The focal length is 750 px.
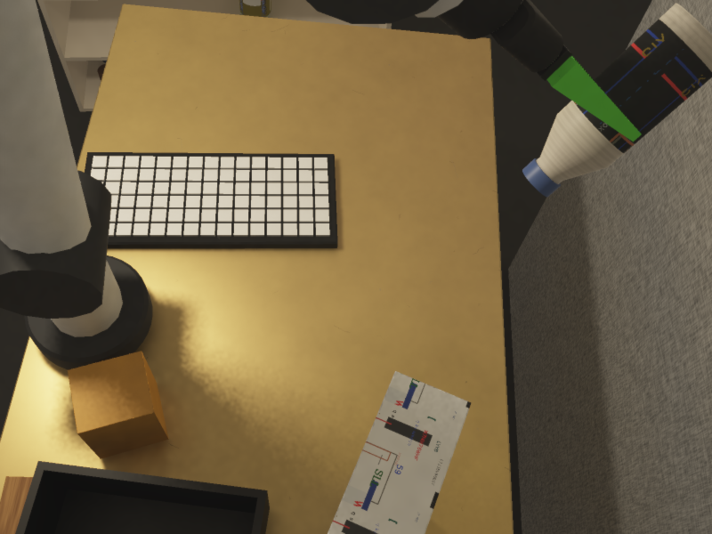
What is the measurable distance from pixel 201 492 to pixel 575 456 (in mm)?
691

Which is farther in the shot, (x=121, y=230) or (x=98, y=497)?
(x=121, y=230)

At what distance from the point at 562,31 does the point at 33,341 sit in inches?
67.95

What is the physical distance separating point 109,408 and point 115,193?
0.977ft

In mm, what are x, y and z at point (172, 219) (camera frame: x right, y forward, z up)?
(-213, 870, 55)

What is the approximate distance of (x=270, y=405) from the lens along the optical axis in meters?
0.791

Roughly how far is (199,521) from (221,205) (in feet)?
1.168

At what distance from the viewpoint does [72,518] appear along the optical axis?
0.721 metres

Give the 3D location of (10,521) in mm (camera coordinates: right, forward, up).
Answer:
(-321, 695, -236)

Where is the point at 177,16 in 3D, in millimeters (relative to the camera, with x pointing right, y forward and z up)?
(-249, 1045, 349)

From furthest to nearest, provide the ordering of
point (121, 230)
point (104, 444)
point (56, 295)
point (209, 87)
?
point (209, 87)
point (121, 230)
point (104, 444)
point (56, 295)

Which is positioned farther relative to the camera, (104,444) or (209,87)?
(209,87)

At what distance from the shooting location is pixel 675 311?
34.37 inches

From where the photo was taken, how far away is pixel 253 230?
34.28 inches

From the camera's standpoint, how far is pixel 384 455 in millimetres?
461

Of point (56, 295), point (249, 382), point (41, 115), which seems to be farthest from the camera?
point (249, 382)

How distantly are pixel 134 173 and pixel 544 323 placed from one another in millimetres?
810

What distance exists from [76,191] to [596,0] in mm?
1906

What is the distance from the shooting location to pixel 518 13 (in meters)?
0.452

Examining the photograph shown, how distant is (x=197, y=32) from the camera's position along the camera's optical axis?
1033 mm

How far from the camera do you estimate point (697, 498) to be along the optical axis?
0.789 meters

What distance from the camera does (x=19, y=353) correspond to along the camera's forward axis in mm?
1509
